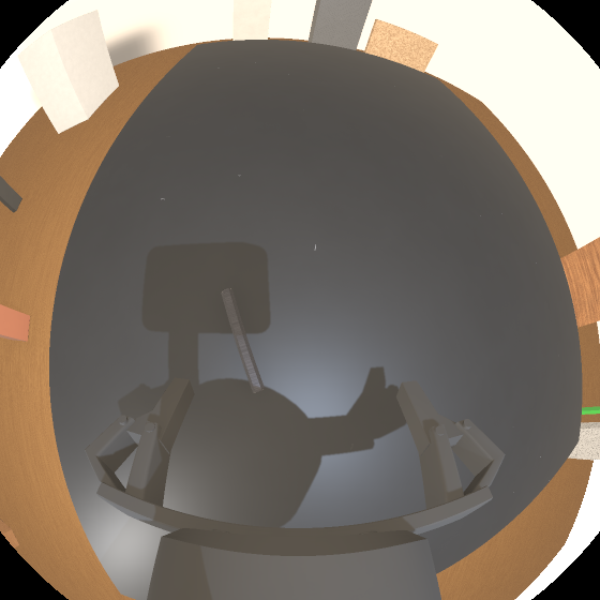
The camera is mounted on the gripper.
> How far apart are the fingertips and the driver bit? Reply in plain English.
It's 1.6 inches.
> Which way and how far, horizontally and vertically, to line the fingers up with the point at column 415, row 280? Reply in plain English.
Shift 3.3 inches to the right and 1.3 inches up.
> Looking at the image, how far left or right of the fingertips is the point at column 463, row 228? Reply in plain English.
Approximately 6.3 inches to the right.
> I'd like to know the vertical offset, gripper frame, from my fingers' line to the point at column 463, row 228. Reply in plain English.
2.8 inches up in the tool frame.
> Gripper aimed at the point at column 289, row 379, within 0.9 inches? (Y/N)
Y.
